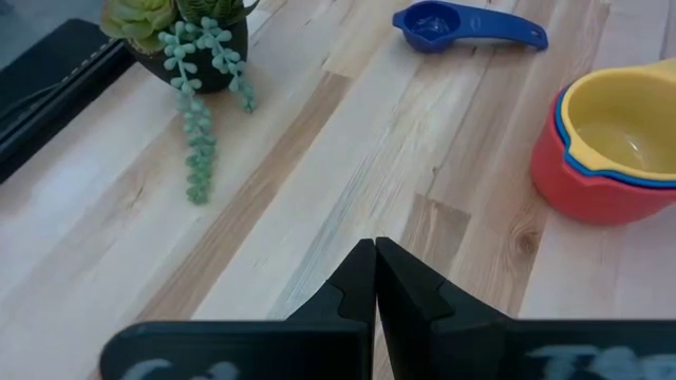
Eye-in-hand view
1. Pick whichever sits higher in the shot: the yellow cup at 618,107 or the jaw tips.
the yellow cup at 618,107
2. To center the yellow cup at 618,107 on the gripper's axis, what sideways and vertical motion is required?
right by 16.5 cm, up by 3.4 cm
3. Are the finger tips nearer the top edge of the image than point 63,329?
yes
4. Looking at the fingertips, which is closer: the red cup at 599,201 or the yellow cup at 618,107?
the red cup
